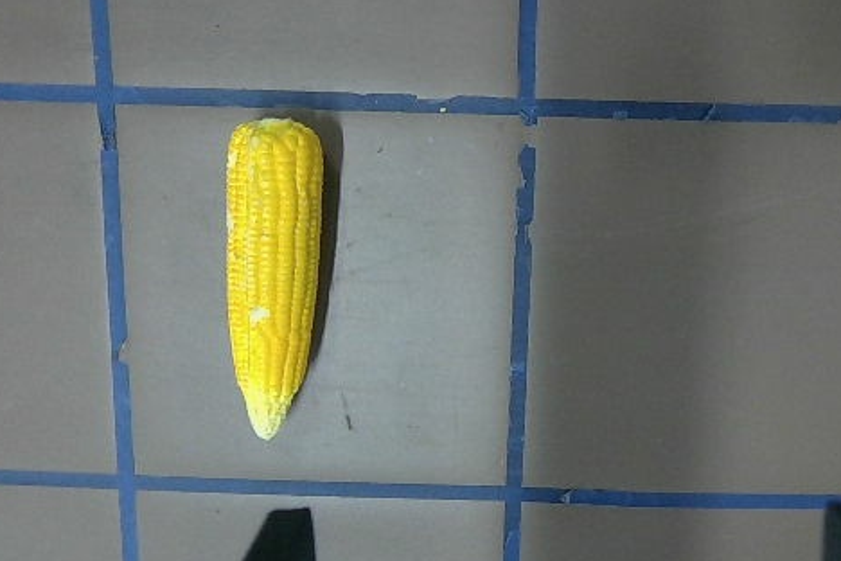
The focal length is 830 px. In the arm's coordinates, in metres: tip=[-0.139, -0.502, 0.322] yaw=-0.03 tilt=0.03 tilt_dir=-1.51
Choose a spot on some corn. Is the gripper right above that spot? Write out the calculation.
Corn: pixel (274, 151)
Spot straight below the gripper: (520, 242)
Offset right in the image ≈ -0.128 m
Offset up in the image ≈ 0.058 m
Image right, in the arm's axes = (cos(yaw), sin(yaw)) = (cos(-0.03), sin(-0.03)) = (1.000, -0.030)
Image up, in the arm's axes = (-sin(yaw), cos(yaw)) = (0.030, 1.000)
Move = offset right · image right + offset up · image up = -0.128 · (1.000, -0.030) + 0.058 · (0.030, 1.000) = (-0.126, 0.062) m
New position = tip + move = (-0.139, -0.502) + (-0.126, 0.062) = (-0.265, -0.440) m
Distance to move = √((-0.126)² + 0.062²) = 0.140 m
Lined up (within 0.02 m)? 0.140 ≥ 0.02, so no
